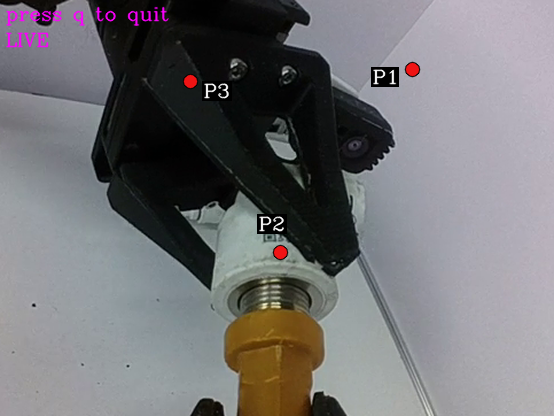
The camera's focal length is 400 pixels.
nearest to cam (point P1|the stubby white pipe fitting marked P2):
stubby white pipe fitting marked P2
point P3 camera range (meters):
0.104
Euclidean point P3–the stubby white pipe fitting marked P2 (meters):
0.054
